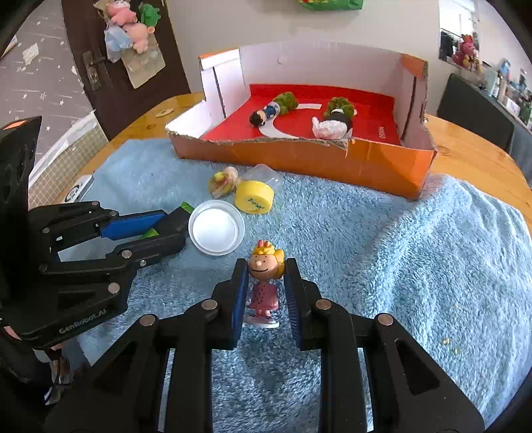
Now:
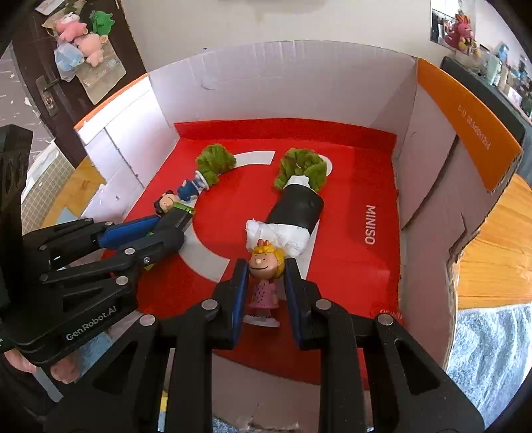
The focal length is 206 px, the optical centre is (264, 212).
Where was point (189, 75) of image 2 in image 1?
[269, 53]
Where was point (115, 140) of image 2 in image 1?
[217, 78]
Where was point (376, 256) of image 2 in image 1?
[386, 142]
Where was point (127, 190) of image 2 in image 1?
[216, 113]
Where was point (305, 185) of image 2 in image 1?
[342, 112]
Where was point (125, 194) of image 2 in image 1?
[214, 115]
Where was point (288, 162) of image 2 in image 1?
[332, 103]
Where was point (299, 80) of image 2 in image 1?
[338, 64]
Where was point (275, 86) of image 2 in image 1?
[323, 66]
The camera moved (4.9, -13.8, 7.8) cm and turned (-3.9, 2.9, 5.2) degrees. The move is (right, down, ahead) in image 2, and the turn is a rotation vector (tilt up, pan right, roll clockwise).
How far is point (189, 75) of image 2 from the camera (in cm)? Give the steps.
Match in image 1: (269, 53)
Lens distortion: too large to triangulate
Depth ≈ 17.0 cm
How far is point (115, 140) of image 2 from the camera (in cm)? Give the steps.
Match in image 1: (217, 78)
Lens distortion: too large to triangulate
Depth ≈ 15.9 cm
